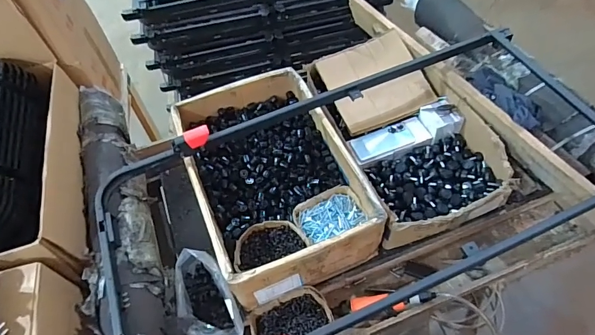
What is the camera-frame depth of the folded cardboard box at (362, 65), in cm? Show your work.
Opposite edges: (340, 114), (420, 70)
True span across the line of sight ≈ 25.5 cm
Span in the image = sqrt((420 - 340)^2 + (114 - 70)^2) = 91 px
Focal length ≈ 400 px
Distance = focal length * true span / span in the image = 400 * 25.5 / 91 = 112.1 cm
